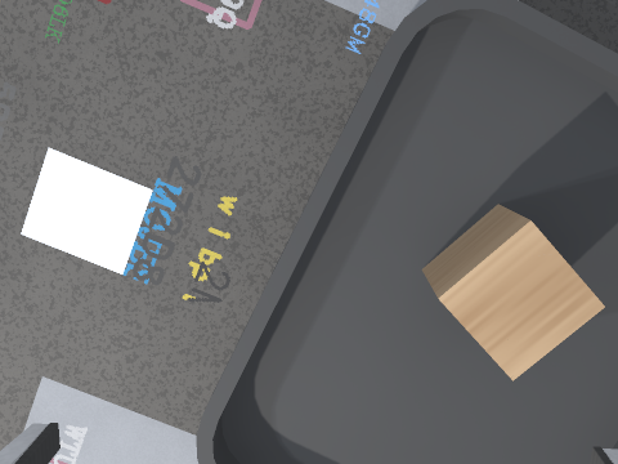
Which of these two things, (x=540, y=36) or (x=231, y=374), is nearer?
(x=540, y=36)

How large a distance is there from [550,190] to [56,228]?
0.173m

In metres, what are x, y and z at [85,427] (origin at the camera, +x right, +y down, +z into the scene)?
(-0.084, 0.074, 0.221)

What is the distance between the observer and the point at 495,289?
0.541 feet

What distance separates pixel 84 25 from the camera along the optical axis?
0.195 m

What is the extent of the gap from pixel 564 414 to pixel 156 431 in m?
0.152

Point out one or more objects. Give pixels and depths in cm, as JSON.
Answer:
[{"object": "tray", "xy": [426, 183], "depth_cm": 19.5}, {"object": "block", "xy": [511, 290], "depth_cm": 16.5}]

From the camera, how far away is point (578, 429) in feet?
0.682

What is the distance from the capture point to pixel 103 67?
19.7 centimetres

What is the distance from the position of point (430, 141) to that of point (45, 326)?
0.154m

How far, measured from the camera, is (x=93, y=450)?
223mm

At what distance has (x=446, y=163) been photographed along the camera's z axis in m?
0.193

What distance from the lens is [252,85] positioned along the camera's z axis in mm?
195

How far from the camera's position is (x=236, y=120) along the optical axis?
0.648 ft

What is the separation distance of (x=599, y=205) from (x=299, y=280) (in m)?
0.106

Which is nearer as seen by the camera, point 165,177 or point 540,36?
point 540,36

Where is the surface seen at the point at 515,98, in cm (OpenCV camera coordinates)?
(6.9, -4.4, 18.8)
